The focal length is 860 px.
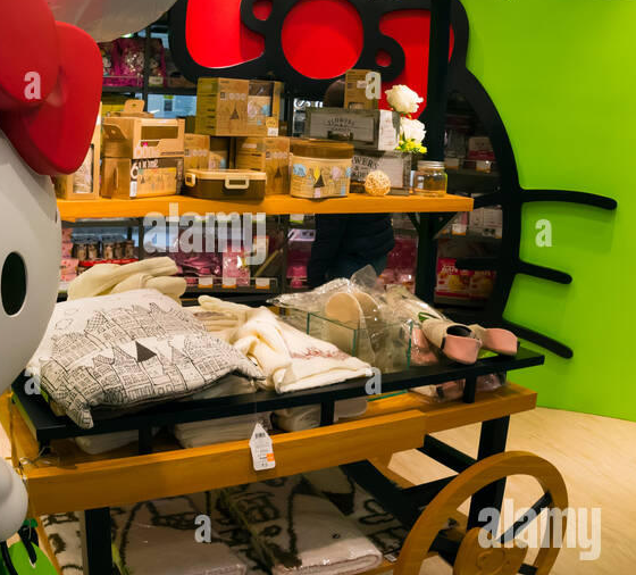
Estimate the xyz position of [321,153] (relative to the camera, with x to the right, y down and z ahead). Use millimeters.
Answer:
(4, -367, 2389)

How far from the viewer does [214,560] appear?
7.11ft

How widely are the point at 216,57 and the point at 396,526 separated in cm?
233

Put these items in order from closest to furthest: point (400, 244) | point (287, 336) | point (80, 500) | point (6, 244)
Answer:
point (6, 244) → point (80, 500) → point (287, 336) → point (400, 244)

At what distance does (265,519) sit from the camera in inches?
95.2

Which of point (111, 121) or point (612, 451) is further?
point (612, 451)

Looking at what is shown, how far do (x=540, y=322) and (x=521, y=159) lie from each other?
922 millimetres

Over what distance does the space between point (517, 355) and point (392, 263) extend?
2.58 meters

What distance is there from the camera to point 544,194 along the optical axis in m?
4.90

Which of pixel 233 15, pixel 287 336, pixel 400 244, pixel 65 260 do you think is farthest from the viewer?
pixel 400 244

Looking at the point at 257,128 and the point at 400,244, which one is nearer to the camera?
the point at 257,128

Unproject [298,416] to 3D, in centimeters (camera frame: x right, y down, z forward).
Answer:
(-5, 32, 214)

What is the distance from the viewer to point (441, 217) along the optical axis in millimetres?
3057

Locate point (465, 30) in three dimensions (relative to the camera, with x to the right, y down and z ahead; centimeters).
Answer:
(76, -136, 469)

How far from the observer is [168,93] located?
4301mm

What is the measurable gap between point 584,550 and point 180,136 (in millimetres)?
2306

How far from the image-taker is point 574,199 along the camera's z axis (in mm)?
4866

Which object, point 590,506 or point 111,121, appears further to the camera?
point 590,506

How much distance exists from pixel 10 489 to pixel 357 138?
1726 millimetres

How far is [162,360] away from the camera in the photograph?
1.83m

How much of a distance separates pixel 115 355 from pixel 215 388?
0.85 feet

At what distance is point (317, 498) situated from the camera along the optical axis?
8.51 feet

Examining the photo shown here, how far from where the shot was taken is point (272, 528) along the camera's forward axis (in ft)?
7.81
